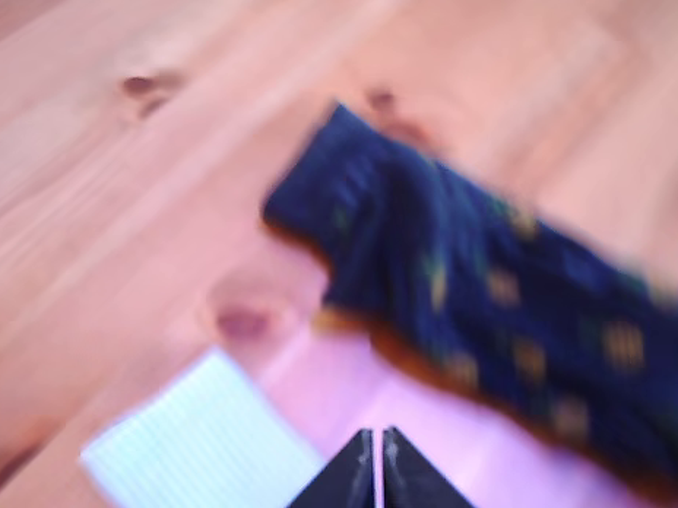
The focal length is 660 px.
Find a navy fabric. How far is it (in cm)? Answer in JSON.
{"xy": [601, 355], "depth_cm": 27.0}
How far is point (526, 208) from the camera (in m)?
0.33
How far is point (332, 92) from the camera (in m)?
0.35
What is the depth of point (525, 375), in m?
0.27
